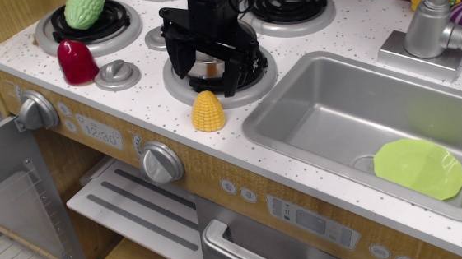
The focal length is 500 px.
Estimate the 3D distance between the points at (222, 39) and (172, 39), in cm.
5.4
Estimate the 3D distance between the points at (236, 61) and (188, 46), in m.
0.058
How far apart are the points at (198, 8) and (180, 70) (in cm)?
8.8
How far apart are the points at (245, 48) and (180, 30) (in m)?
0.073
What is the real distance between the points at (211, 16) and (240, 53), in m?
0.046
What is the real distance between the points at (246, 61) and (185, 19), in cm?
7.0
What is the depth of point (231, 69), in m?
0.473
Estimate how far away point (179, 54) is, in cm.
49.4
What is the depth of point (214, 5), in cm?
42.3
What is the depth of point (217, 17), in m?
0.439
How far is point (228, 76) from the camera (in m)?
0.483
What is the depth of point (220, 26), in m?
0.454
